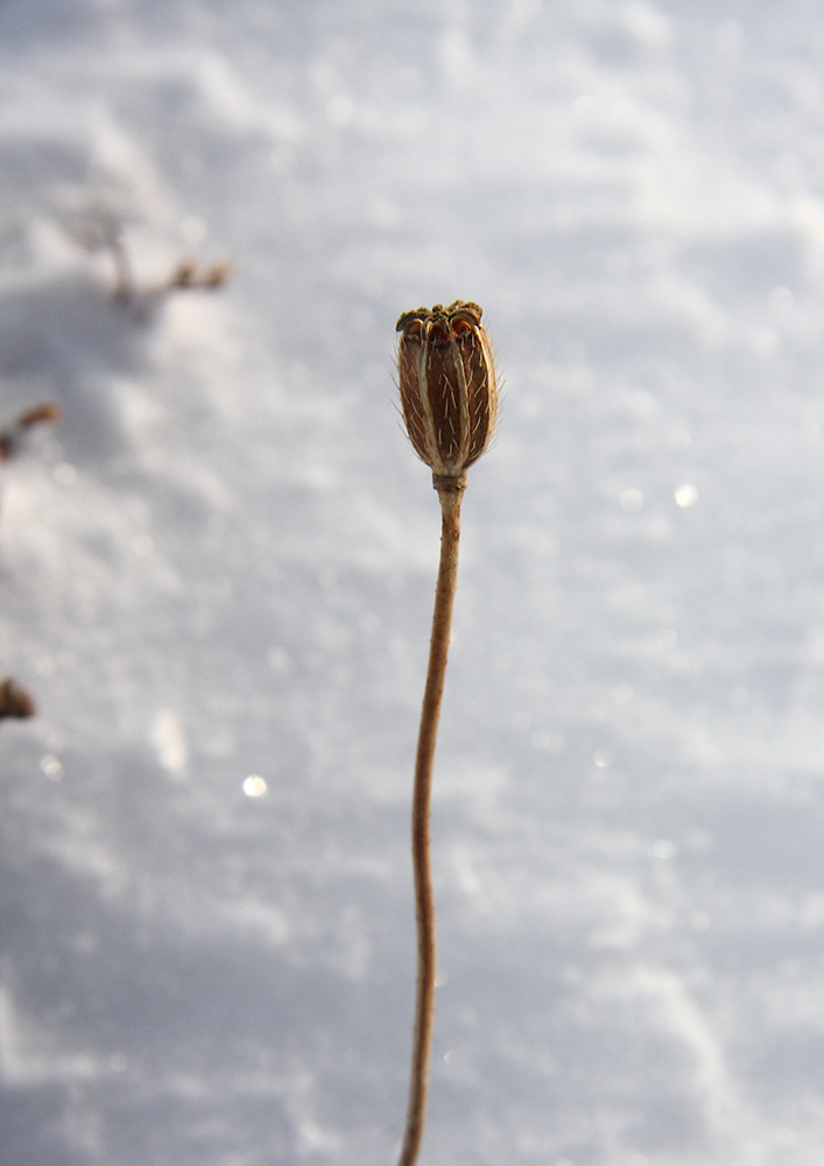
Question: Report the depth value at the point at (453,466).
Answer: 0.138 metres

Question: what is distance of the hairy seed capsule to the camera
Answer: 0.133 metres

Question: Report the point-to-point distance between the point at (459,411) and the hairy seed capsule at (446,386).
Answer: 0.003 metres

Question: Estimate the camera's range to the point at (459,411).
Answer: 0.135 metres

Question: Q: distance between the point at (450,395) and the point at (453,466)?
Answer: 0.008 metres

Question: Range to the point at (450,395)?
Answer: 0.134 metres

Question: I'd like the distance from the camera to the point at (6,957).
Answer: 0.179 metres

